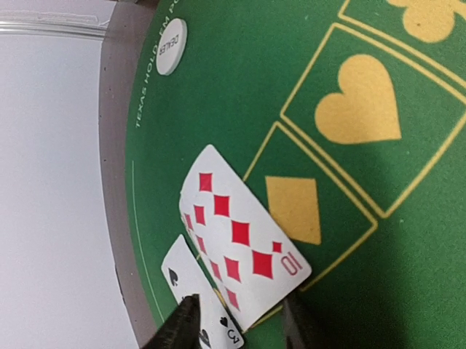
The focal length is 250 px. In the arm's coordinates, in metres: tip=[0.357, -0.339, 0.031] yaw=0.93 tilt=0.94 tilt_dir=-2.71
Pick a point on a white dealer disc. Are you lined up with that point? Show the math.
White dealer disc: at (172, 43)
Where the gripper would land if lowered vertically: (263, 297)
Gap right in the image ≈ -0.088 m
Gap up in the image ≈ 0.153 m
Image right, in the arm's axes = (cos(yaw), sin(yaw)) = (cos(0.93), sin(0.93)) = (0.598, 0.802)
Image up, in the arm's axes = (-sin(yaw), cos(yaw)) = (-0.802, 0.598)
Move = gap right · image right + gap up · image up = -0.088 · (0.598, 0.802) + 0.153 · (-0.802, 0.598) = (-0.175, 0.021) m
Target = tip + move = (0.357, -0.339) + (-0.175, 0.021) = (0.182, -0.318) m
Length of the move = √((-0.175)² + 0.021²) = 0.176 m
Lined up (within 0.02 m)? 0.176 ≥ 0.02, so no
